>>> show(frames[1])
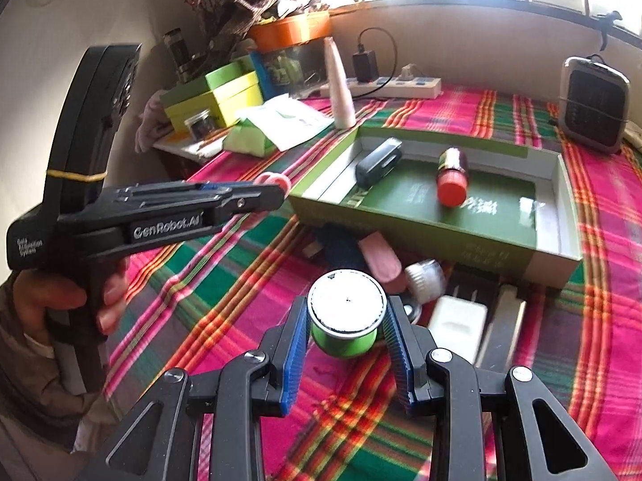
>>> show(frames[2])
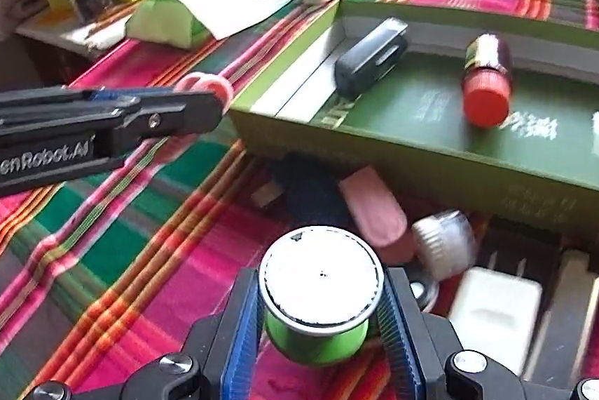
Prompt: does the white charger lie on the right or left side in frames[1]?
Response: Right.

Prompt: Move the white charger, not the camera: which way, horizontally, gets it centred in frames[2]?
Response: Left.

